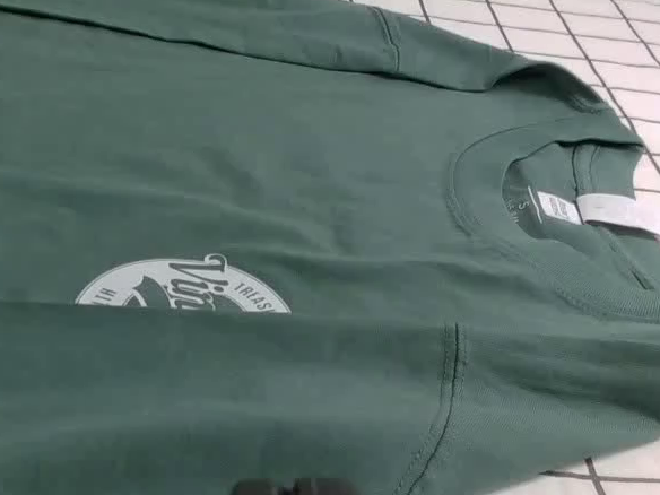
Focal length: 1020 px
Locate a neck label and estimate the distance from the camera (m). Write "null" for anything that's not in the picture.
(561, 207), 0.47 m

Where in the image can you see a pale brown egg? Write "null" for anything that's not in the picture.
null

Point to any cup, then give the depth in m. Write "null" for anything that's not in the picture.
null

